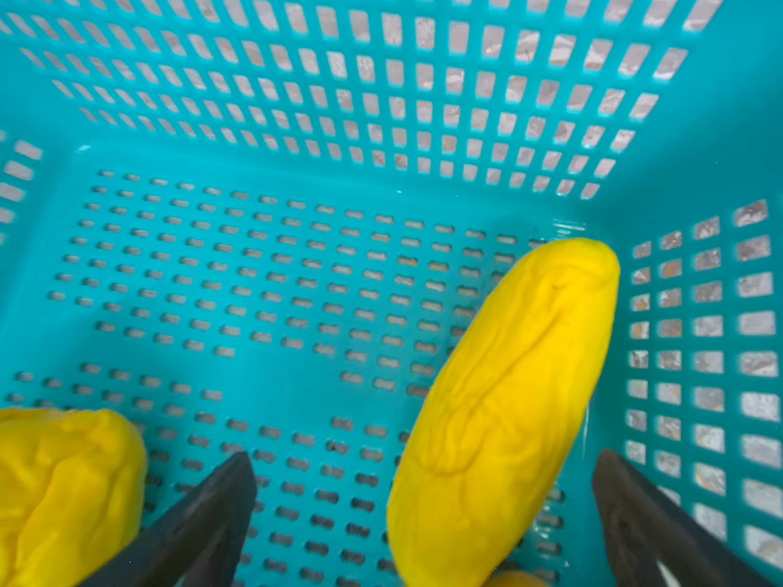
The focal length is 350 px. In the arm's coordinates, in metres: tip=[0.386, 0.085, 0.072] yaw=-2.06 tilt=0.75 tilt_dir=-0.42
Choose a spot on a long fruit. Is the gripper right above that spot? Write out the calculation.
Long fruit: pixel (506, 390)
Spot straight below the gripper: (420, 460)
Offset right in the picture ≈ 0.028 m
Offset up in the picture ≈ 0.020 m
Picture right, in the arm's axes = (cos(yaw), sin(yaw)) = (cos(-2.06), sin(-2.06)) = (-0.470, -0.883)
Picture up, in the arm's axes = (-sin(yaw), cos(yaw)) = (0.883, -0.470)
Move = offset right × picture right + offset up × picture up = 0.028 × (-0.470, -0.883) + 0.020 × (0.883, -0.470) = (0.005, -0.034) m
New position = tip + move = (0.386, 0.085) + (0.005, -0.034) = (0.391, 0.051) m
Distance to move = √(0.005² + (-0.034)²) = 0.034 m
Lined up (within 0.02 m)? 0.034 ≥ 0.02, so no
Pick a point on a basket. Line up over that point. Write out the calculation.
Basket: pixel (724, 108)
Spot straight below the gripper: (420, 460)
Offset right in the picture ≈ 0.095 m
Offset up in the picture ≈ 0.096 m
Picture right, in the arm's axes = (cos(yaw), sin(yaw)) = (cos(-2.06), sin(-2.06)) = (-0.470, -0.883)
Picture up, in the arm's axes = (-sin(yaw), cos(yaw)) = (0.883, -0.470)
Move = offset right × picture right + offset up × picture up = 0.095 × (-0.470, -0.883) + 0.096 × (0.883, -0.470) = (0.040, -0.129) m
New position = tip + move = (0.386, 0.085) + (0.040, -0.129) = (0.426, -0.044) m
Distance to move = √(0.040² + (-0.129)²) = 0.135 m
Lined up before moving (within 0.02 m)? 0.135 ≥ 0.02, so no
